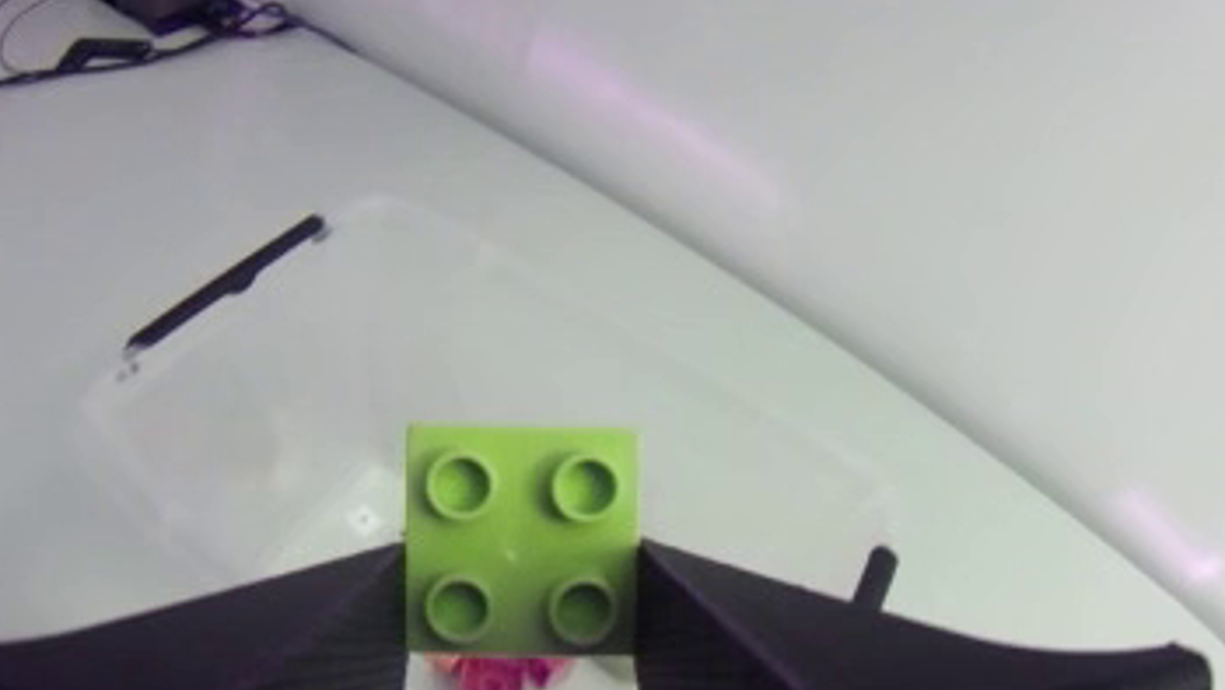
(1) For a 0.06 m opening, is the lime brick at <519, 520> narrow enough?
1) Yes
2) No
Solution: 1
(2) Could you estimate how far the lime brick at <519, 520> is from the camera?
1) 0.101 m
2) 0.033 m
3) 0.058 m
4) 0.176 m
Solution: 1
